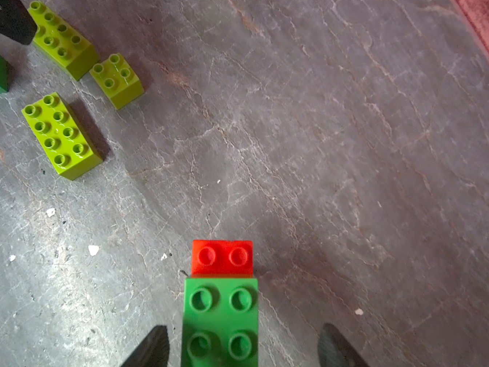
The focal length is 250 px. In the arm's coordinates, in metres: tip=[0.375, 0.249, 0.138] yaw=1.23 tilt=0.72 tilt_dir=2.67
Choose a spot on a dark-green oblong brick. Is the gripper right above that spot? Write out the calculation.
Dark-green oblong brick: at (220, 340)
Where the gripper would land: (241, 339)
Gap right in the image ≈ -0.008 m
Gap up in the image ≈ -0.001 m
Image right, in the arm's axes = (cos(yaw), sin(yaw)) = (cos(1.23), sin(1.23)) = (0.334, 0.942)
Image up, in the arm's axes = (-sin(yaw), cos(yaw)) = (-0.942, 0.334)
Move = gap right × image right + gap up × image up = -0.008 × (0.334, 0.942) + (-0.001) × (-0.942, 0.334) = (-0.002, -0.008) m
Goal = tip + move = (0.375, 0.249) + (-0.002, -0.008) = (0.373, 0.241) m
Distance to move = √((-0.002)² + (-0.008)²) = 0.008 m
Lined up (within 0.02 m)? 0.008 < 0.02, so yes
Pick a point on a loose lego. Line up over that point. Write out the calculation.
Loose lego: at (61, 135)
Where the gripper would land: (241, 339)
Gap right in the image ≈ -0.143 m
Gap up in the image ≈ 0.127 m
Image right, in the arm's axes = (cos(yaw), sin(yaw)) = (cos(1.23), sin(1.23)) = (0.334, 0.942)
Image up, in the arm's axes = (-sin(yaw), cos(yaw)) = (-0.942, 0.334)
Move = gap right × image right + gap up × image up = -0.143 × (0.334, 0.942) + 0.127 × (-0.942, 0.334) = (-0.167, -0.092) m
Goal = tip + move = (0.375, 0.249) + (-0.167, -0.092) = (0.208, 0.157) m
Distance to move = √((-0.167)² + (-0.092)²) = 0.191 m
Lined up already (within 0.02 m)? 0.191 ≥ 0.02, so no
